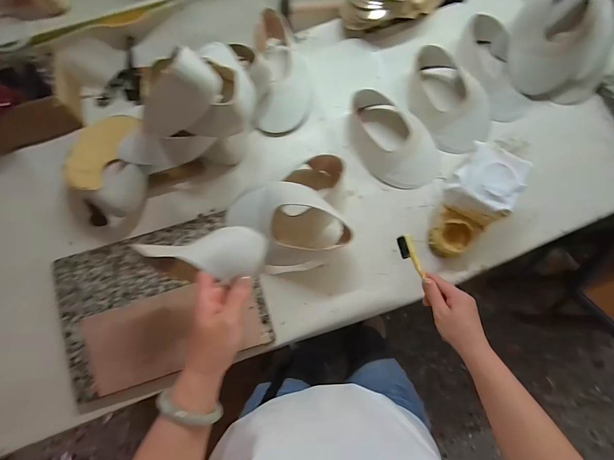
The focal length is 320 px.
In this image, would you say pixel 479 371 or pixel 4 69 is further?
pixel 4 69

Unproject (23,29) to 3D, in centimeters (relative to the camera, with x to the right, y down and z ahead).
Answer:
(-59.7, -42.4, 71.9)

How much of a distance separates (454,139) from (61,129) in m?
0.856

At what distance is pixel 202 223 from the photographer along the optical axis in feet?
2.191

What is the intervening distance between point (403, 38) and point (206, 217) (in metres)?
0.627

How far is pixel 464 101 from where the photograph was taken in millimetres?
681

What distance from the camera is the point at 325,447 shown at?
27.8 cm

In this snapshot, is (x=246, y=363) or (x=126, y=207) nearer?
(x=126, y=207)

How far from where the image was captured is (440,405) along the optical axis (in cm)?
126.1

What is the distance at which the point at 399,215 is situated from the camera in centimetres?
68.2

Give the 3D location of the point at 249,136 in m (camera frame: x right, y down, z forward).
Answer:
(-0.122, -0.203, 0.706)

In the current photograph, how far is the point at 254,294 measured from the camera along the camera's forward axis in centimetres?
62.6

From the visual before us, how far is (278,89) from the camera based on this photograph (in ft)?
2.349

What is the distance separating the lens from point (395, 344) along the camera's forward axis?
1345 millimetres

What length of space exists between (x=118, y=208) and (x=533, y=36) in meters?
0.899

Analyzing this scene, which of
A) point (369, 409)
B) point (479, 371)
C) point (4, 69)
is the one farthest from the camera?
point (4, 69)

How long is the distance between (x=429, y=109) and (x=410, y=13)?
0.724 feet

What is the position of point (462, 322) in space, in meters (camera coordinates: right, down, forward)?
(0.221, 0.132, 0.436)

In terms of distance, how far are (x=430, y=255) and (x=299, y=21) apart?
0.644 m

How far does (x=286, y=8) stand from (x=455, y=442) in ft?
5.216

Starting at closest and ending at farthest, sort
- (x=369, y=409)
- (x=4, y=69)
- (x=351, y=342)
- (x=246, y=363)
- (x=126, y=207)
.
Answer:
(x=369, y=409) < (x=126, y=207) < (x=4, y=69) < (x=246, y=363) < (x=351, y=342)

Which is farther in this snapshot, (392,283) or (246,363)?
(246,363)

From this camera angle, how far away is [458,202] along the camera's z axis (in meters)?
0.581
